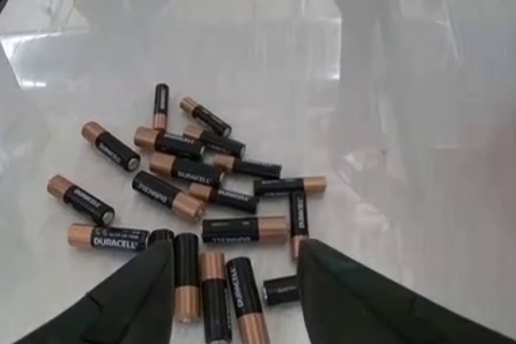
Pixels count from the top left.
Align with the small battery at (x=280, y=288): left or right? Return JSON. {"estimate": "right"}
How far away does the small battery at (x=280, y=288) sit from the point where this was shot (inches)? Return JSON. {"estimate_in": 8.9}
